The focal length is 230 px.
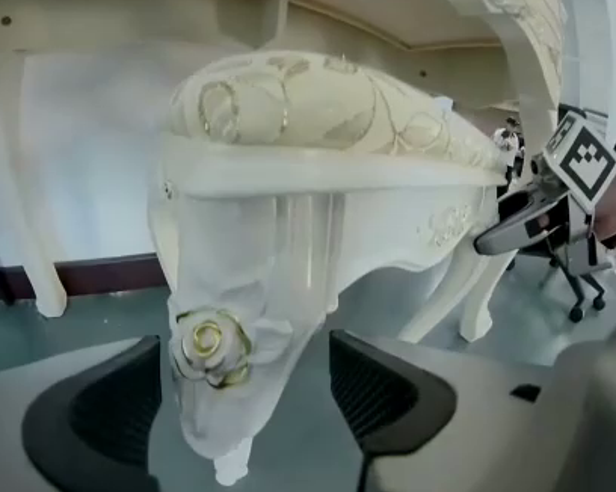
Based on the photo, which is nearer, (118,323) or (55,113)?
(55,113)

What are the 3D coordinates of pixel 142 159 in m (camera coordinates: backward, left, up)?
(-0.354, 0.318, 0.173)

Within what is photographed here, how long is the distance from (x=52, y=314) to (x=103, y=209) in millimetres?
289

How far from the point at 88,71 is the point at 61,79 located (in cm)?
5.5

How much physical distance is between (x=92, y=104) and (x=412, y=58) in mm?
690

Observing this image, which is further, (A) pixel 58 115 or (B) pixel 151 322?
(B) pixel 151 322

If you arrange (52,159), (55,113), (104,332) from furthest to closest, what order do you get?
(104,332) > (52,159) > (55,113)

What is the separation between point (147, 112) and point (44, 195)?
0.913 ft

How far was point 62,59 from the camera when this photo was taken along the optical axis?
0.574 ft

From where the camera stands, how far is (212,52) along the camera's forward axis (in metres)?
0.296

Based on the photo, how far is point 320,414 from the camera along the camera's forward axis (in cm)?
35.4

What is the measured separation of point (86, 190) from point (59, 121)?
0.490 ft

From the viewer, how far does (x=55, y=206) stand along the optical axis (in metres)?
0.280

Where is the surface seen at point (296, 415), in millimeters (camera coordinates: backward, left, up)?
(-342, 6, -283)

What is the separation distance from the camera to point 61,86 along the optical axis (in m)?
0.198

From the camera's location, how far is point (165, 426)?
0.848 ft

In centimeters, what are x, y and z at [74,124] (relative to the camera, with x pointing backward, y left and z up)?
(-24.5, 41.0, 22.5)

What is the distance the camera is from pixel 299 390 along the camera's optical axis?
384mm

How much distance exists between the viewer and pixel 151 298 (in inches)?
18.16

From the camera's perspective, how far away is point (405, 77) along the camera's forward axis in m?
0.465

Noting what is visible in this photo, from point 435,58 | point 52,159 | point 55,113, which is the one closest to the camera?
point 55,113

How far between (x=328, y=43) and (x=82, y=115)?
0.478m

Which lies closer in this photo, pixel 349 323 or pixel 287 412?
pixel 287 412
